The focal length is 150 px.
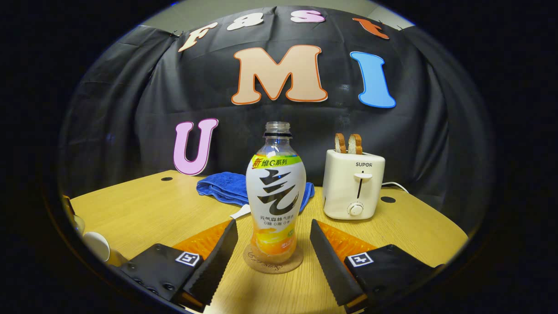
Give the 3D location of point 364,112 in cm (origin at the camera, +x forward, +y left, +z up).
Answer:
(46.3, -31.7, 18.9)

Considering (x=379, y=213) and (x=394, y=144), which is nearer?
(x=379, y=213)

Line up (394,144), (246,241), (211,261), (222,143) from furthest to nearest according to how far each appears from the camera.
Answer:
(222,143) → (394,144) → (246,241) → (211,261)

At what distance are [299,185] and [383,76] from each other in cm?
63.8

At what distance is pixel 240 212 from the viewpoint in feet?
1.038

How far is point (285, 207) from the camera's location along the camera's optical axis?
13.3cm

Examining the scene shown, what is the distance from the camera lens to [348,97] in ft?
1.537

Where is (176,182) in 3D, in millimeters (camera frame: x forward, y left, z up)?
(495, 427, -119)

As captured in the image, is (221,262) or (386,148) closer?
(221,262)

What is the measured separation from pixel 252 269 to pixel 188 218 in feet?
0.649

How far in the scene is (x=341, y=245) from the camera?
3.49 inches

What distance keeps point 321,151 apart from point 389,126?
12.06 inches

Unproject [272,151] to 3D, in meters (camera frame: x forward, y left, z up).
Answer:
(0.135, 0.006, 0.005)

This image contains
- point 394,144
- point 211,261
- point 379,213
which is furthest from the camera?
point 394,144

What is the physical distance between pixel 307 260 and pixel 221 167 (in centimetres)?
53.6

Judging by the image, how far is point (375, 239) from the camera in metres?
0.202

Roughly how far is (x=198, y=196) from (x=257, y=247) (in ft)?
1.097

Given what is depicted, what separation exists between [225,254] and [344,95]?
1.945ft

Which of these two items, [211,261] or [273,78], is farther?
[273,78]

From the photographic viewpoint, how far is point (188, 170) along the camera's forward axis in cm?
61.5

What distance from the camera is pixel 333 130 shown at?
50.4 cm

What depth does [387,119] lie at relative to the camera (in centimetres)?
43.5

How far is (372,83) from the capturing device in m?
0.426
